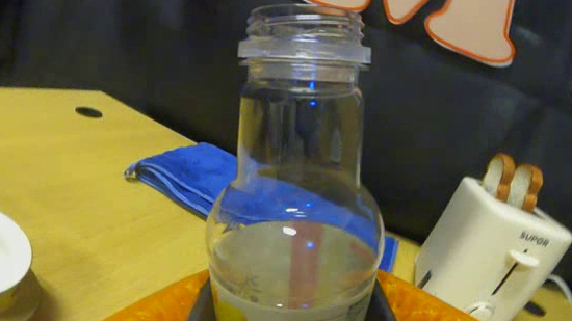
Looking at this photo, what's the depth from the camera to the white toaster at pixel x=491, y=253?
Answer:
26.3 centimetres
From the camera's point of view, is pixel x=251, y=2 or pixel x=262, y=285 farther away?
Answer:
pixel x=251, y=2
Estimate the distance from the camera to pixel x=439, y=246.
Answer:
34.4 centimetres
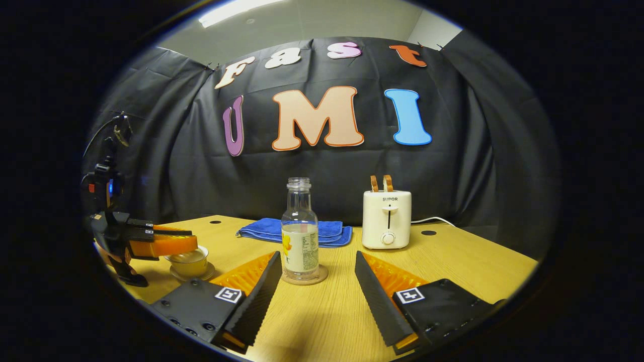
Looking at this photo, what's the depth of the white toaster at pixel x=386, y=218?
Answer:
34.8 centimetres
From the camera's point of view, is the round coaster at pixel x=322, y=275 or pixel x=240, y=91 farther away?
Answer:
pixel x=240, y=91
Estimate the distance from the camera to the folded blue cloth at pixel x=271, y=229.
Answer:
49.6 centimetres
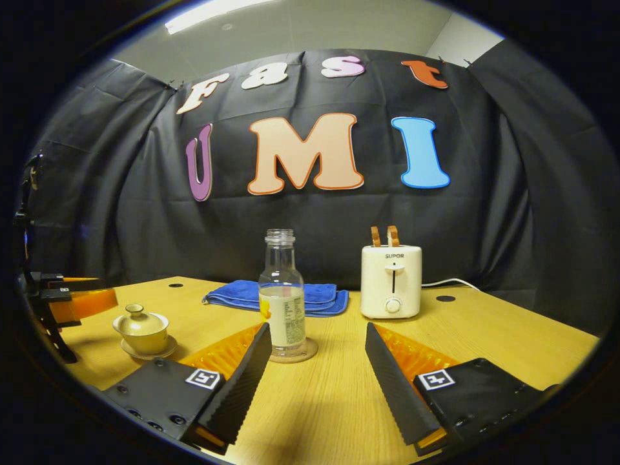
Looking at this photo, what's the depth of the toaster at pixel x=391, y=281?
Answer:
35.4 centimetres
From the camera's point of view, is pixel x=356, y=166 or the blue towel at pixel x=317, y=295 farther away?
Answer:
pixel x=356, y=166
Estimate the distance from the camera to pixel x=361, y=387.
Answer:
16.2 centimetres
